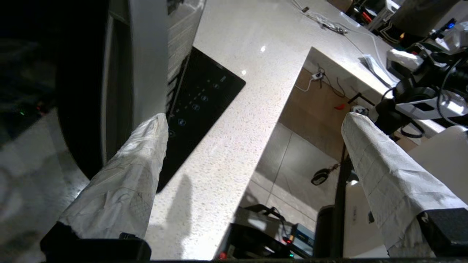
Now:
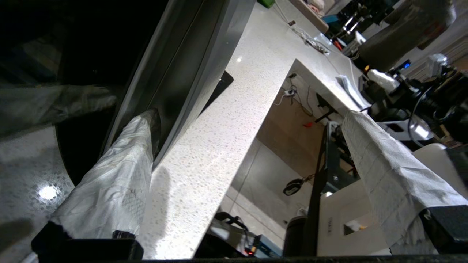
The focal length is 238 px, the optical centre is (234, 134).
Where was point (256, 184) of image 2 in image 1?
[290, 173]
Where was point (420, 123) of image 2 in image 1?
[453, 98]
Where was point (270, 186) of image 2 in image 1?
[305, 174]
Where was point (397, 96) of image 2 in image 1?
[422, 74]
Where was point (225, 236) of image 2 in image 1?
[262, 227]
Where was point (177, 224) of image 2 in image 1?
[201, 224]
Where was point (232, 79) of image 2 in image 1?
[244, 83]
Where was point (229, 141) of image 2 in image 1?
[245, 143]
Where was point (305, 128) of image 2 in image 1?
[337, 111]
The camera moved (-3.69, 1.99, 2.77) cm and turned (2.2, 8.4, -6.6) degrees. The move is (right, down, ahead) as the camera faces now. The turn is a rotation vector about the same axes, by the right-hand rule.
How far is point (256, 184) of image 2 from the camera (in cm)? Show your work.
Match in image 1: (290, 173)
Lens distortion: small
Corrected for the turn = (290, 173) rotated by (-2.2, -8.4, 6.6) degrees = (249, 186)
Shift in x = 249 − 256 = -7 px, too small to triangulate
Estimated depth ≈ 148.7 cm
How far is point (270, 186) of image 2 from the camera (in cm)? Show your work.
Match in image 1: (305, 174)
Lens distortion: small
Corrected for the turn = (305, 174) rotated by (-2.2, -8.4, 6.6) degrees = (263, 188)
Shift in x = 263 − 270 = -7 px, too small to triangulate
Estimated depth ≈ 155.5 cm
